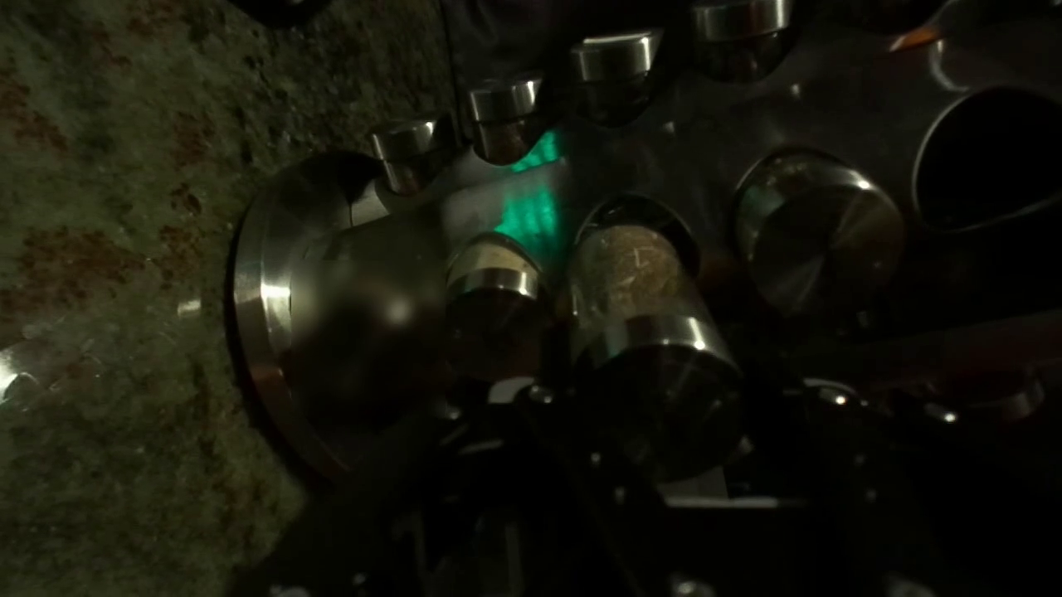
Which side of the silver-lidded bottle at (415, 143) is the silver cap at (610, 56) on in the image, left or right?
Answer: right
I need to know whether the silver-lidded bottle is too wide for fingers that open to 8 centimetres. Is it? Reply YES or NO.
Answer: NO
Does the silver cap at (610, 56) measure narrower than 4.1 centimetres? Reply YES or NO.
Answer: YES
